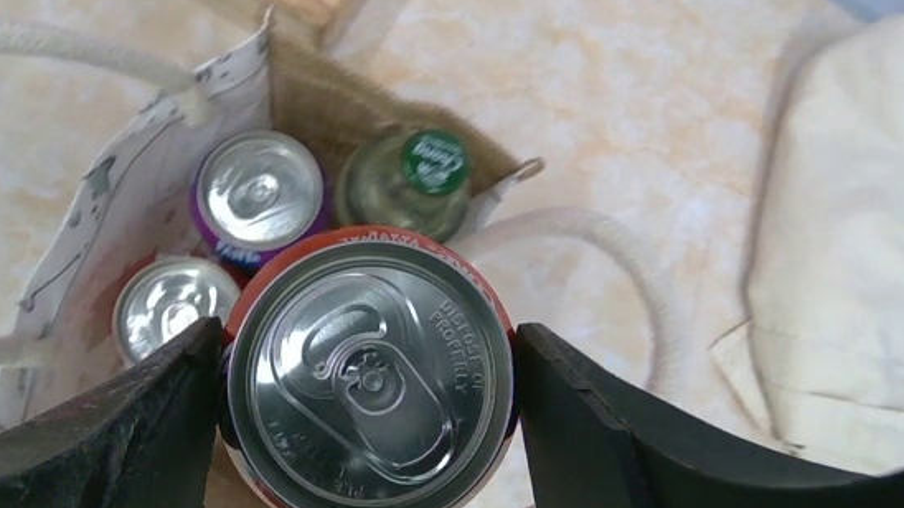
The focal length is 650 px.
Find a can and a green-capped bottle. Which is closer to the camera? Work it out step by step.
Can: at (371, 408), depth ≈ 12.5 cm
Green-capped bottle: at (404, 180), depth ≈ 25.2 cm
Compare the depths: 12.5 < 25.2
Closer: can
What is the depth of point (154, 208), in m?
0.310
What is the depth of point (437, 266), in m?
0.129
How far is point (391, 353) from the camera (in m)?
0.127
